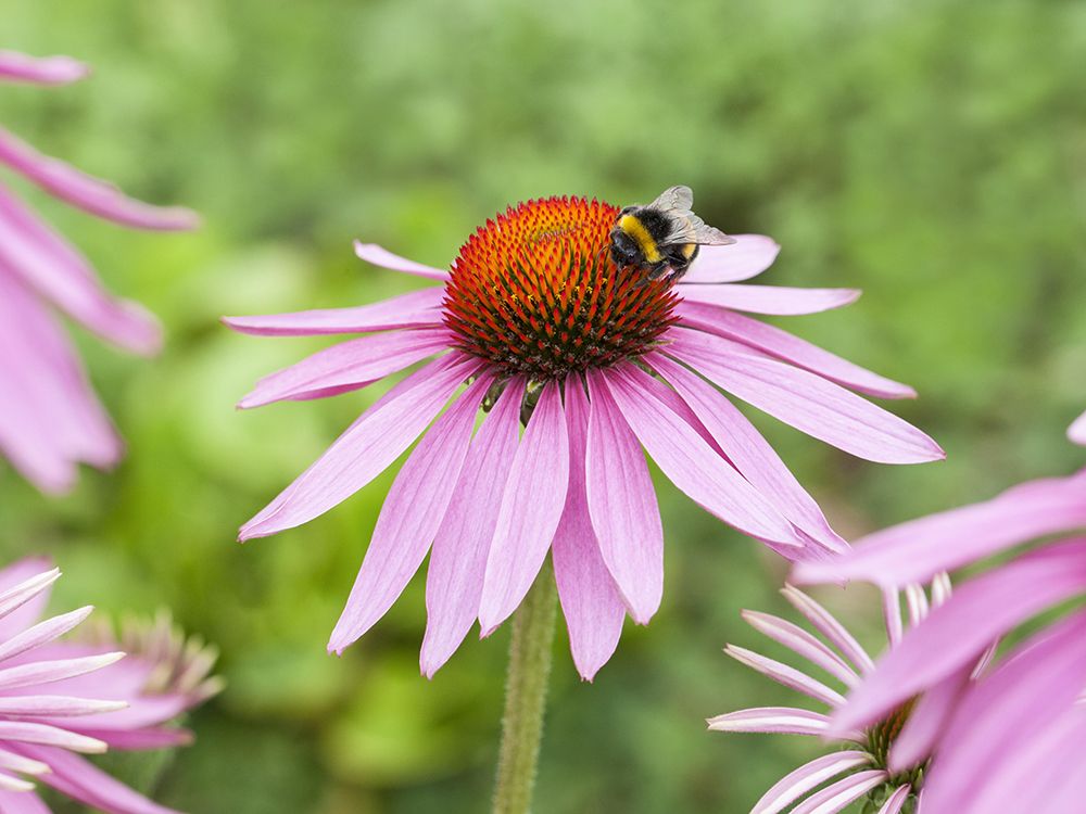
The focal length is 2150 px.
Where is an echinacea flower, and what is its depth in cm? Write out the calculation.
Position in the image: (573, 420)
Endpoints: (242, 529), (905, 388)
Span in pixels = √((905 − 242)² + (529 − 388)²) = 678 px
True span ≈ 9.3 cm
Depth = focal length × true span / span in pixels = 2150 × 9.3 / 678 = 29.5 cm
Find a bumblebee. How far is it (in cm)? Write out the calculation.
Position in the image: (663, 236)
Endpoints: (610, 249), (733, 238)
Span in pixels = √((733 − 610)² + (249 − 238)²) = 123 px
True span ≈ 1.9 cm
Depth = focal length × true span / span in pixels = 2150 × 1.9 / 123 = 33.2 cm
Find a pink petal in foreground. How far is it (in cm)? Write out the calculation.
Position in the image: (584, 557)
Endpoints: (569, 379), (593, 676)
Span in pixels = √((593 − 569)² + (676 − 379)²) = 298 px
True span ≈ 3.8 cm
Depth = focal length × true span / span in pixels = 2150 × 3.8 / 298 = 27.4 cm
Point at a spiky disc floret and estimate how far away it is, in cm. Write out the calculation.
Position in the image: (553, 293)
Endpoints: (451, 276), (670, 310)
Span in pixels = √((670 − 451)² + (310 − 276)²) = 222 px
True span ≈ 3.3 cm
Depth = focal length × true span / span in pixels = 2150 × 3.3 / 222 = 32.0 cm
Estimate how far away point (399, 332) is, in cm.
32.4
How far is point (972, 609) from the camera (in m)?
0.21
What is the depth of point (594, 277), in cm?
32.7
